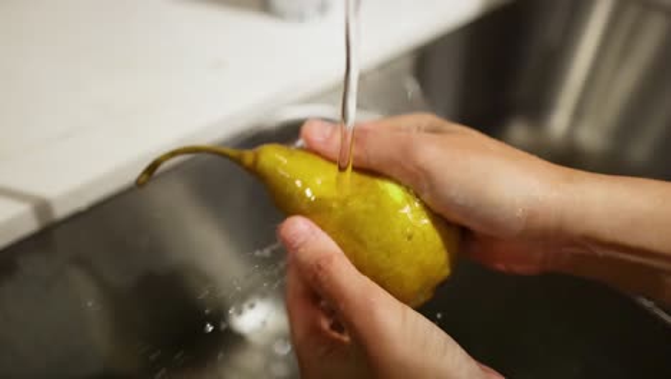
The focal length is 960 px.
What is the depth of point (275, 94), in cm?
45.3
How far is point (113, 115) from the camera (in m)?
0.435
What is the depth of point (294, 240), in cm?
37.2
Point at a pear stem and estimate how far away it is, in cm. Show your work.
Location: (187, 151)
Edge pixels: (135, 180), (244, 151)
Size in the image = √((244 - 135)² + (180 - 151)²) = 113 px
Physical size ≈ 4.5 cm
Distance = focal length · physical size / size in the image = 960 · 4.5 / 113 = 38.2 cm
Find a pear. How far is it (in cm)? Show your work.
Location: (351, 216)
Edge pixels: (185, 147), (452, 267)
Size in the image = √((452 - 185)² + (267 - 147)²) = 293 px
Physical size ≈ 11.5 cm
Distance = focal length · physical size / size in the image = 960 · 11.5 / 293 = 37.7 cm
